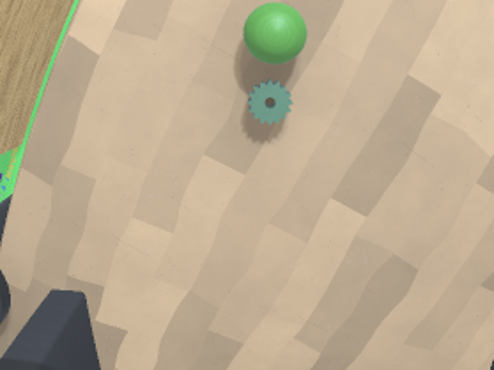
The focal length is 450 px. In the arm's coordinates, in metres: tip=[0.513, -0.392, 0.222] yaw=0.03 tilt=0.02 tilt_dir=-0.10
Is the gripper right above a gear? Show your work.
Gear: at (273, 110)
Spot straight below the gripper: (268, 125)
Gap right in the picture ≈ 0.002 m
Gap up in the picture ≈ 0.014 m
Picture right, in the arm's axes = (cos(yaw), sin(yaw)) = (cos(0.03), sin(0.03)) = (1.000, 0.030)
Picture up, in the arm's axes = (-sin(yaw), cos(yaw)) = (-0.030, 1.000)
Move = gap right · picture right + gap up · picture up = 0.002 · (1.000, 0.030) + 0.014 · (-0.030, 1.000) = (0.002, 0.014) m
Target = tip + move = (0.513, -0.392) + (0.002, 0.014) = (0.515, -0.378) m
Distance to move = √(0.002² + 0.014²) = 0.014 m
Lined up (within 0.02 m)? 0.014 < 0.02, so yes
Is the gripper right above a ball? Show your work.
Ball: at (275, 32)
Spot straight below the gripper: (268, 125)
Gap right in the picture ≈ 0.001 m
Gap up in the picture ≈ 0.063 m
Picture right, in the arm's axes = (cos(yaw), sin(yaw)) = (cos(0.03), sin(0.03)) = (1.000, 0.030)
Picture up, in the arm's axes = (-sin(yaw), cos(yaw)) = (-0.030, 1.000)
Move = gap right · picture right + gap up · picture up = 0.001 · (1.000, 0.030) + 0.063 · (-0.030, 1.000) = (-0.001, 0.063) m
Target = tip + move = (0.513, -0.392) + (-0.001, 0.063) = (0.512, -0.329) m
Distance to move = √((-0.001)² + 0.063²) = 0.063 m
Lined up (within 0.02 m)? 0.063 ≥ 0.02, so no
